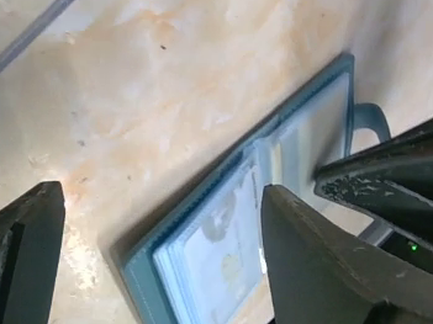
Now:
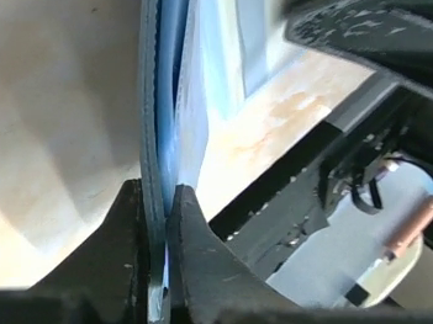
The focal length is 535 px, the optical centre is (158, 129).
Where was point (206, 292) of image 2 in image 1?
on the gripper
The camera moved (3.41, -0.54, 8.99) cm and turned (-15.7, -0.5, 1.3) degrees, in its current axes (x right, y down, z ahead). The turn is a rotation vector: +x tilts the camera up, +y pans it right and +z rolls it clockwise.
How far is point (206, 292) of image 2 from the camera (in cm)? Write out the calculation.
Match in image 1: it moves with the camera, so can't triangulate
Depth by eye ≈ 7.5 cm
